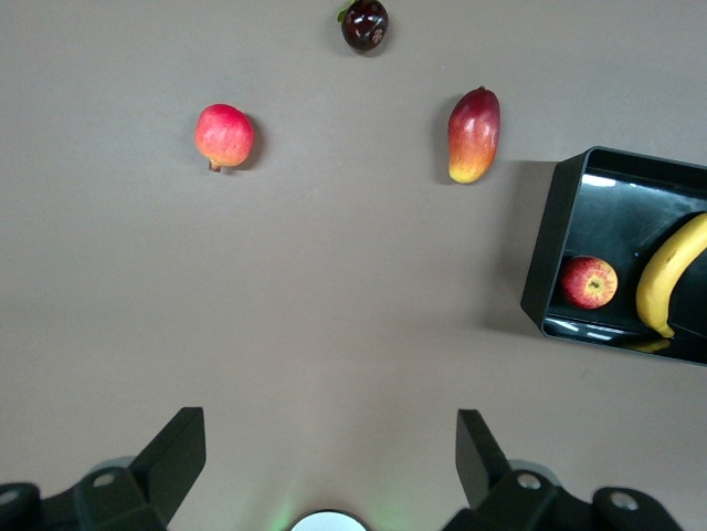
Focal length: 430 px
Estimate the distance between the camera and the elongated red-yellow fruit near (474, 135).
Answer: ~54.7 cm
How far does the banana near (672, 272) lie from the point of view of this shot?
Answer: ~59.4 cm
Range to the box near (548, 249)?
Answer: ~57.8 cm
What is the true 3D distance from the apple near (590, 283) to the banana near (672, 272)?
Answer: ~13.2 cm
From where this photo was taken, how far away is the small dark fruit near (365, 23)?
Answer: ~53.6 cm
